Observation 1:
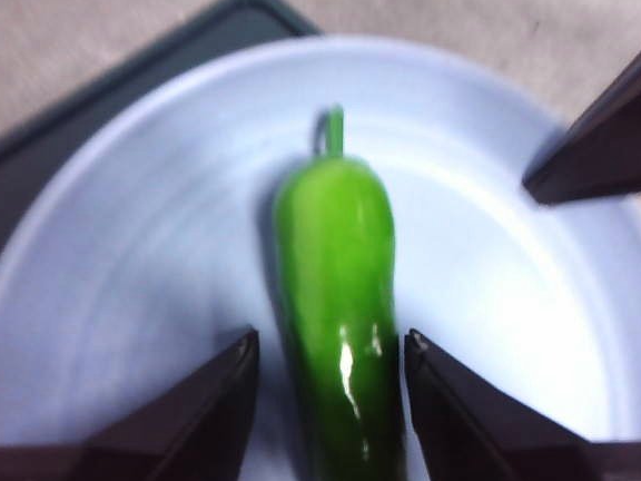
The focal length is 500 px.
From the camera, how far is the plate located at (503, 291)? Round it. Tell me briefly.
Close to 7 inches.

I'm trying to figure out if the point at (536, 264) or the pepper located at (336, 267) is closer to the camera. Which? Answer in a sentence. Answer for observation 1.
The nearer one is the pepper located at (336, 267).

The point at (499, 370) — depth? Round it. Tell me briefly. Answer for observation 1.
Roughly 7 inches from the viewpoint.

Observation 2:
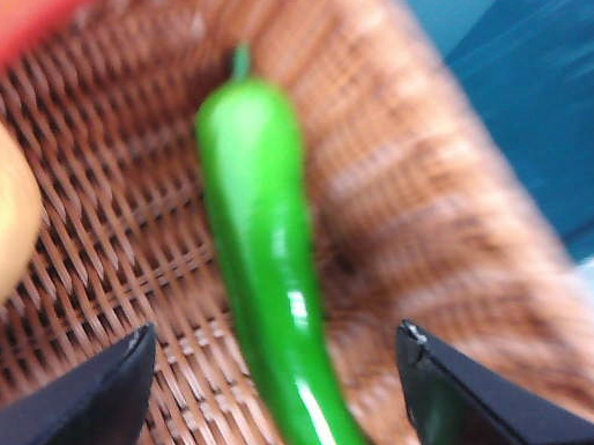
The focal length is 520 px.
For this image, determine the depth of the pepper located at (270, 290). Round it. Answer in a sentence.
The camera is 6 inches from the pepper located at (270, 290).

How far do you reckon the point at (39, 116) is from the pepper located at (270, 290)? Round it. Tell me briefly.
Close to 4 inches.

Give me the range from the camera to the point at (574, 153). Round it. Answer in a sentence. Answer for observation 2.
Its depth is about 8 inches.

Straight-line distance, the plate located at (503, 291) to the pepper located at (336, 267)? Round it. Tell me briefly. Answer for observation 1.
About 3 inches.

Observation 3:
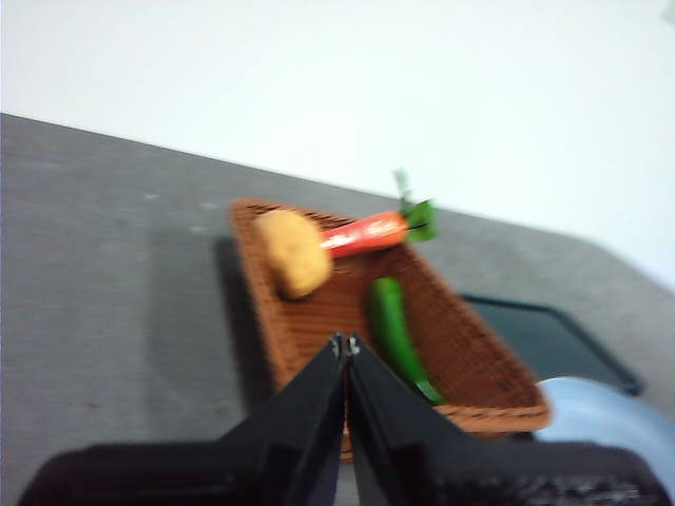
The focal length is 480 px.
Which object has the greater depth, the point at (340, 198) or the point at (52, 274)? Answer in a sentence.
The point at (340, 198) is the more distant one.

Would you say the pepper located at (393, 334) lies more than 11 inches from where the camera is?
Yes

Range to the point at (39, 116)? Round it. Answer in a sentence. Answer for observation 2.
I'd say 7 inches.

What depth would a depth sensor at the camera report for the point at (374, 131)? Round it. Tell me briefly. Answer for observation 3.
Around 32 inches.

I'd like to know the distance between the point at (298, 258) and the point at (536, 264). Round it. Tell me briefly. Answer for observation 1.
Best guess: 4 inches.

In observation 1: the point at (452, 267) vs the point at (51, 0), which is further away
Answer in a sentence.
The point at (51, 0) sits farther back.

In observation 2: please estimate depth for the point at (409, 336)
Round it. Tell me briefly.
5 inches.

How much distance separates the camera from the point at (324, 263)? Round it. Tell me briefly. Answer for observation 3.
Close to 16 inches.

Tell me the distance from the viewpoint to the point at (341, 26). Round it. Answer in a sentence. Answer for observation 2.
I'd say 6 inches.

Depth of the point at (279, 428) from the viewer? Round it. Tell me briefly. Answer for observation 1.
Maybe 6 inches.

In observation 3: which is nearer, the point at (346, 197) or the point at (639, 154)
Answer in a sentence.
The point at (346, 197) is nearer the lens.

